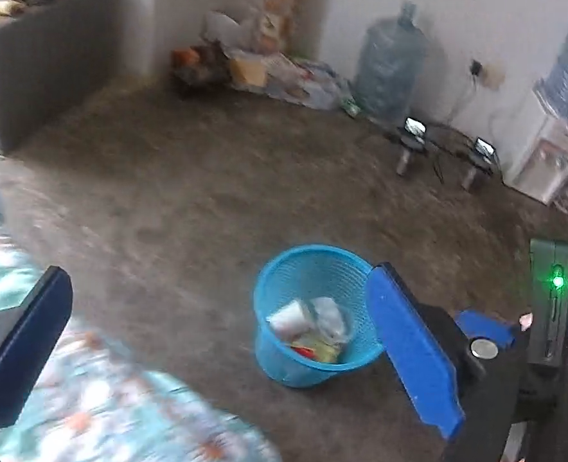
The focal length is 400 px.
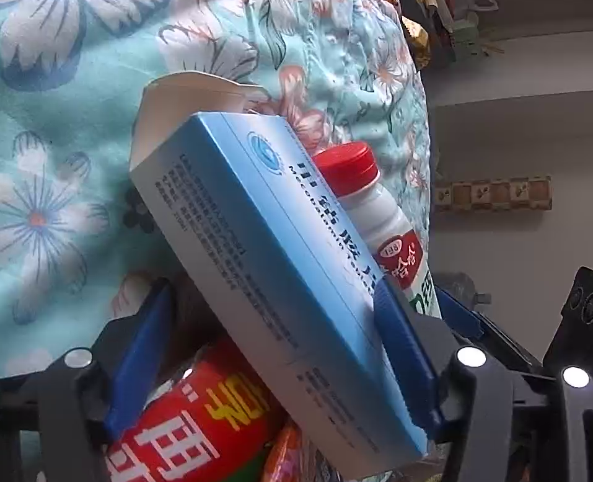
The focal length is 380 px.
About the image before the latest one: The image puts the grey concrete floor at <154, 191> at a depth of 1.050 m.
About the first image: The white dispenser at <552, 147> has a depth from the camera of 1.299 m.
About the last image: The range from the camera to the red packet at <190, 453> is 0.100 m.
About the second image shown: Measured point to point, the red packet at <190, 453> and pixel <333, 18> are 0.266 m apart.
